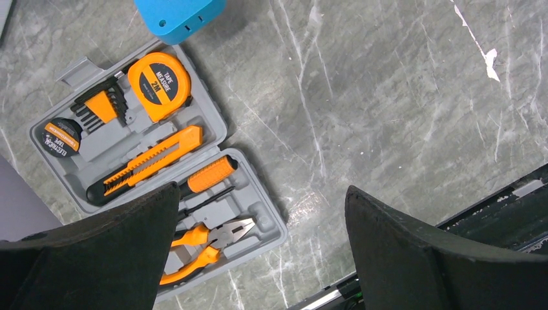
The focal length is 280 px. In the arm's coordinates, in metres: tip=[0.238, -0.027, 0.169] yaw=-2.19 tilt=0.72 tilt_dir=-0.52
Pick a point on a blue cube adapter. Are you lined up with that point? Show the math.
Blue cube adapter: pixel (174, 17)
Where the gripper would land if lowered vertically: (281, 148)
Error right in the picture ≈ -0.076 m
Error up in the picture ≈ 0.110 m
Picture right, in the arm's axes = (cos(yaw), sin(yaw)) = (cos(-2.19), sin(-2.19)) = (-0.580, -0.814)
Picture up, in the arm's axes = (-sin(yaw), cos(yaw)) = (0.814, -0.580)
Move = error right × picture right + error up × picture up = -0.076 × (-0.580, -0.814) + 0.110 × (0.814, -0.580) = (0.134, -0.002) m
New position = tip + move = (0.238, -0.027) + (0.134, -0.002) = (0.372, -0.029) m
Length of the move = √(0.134² + (-0.002)²) = 0.134 m
Lined up (within 0.02 m)? 0.134 ≥ 0.02, so no
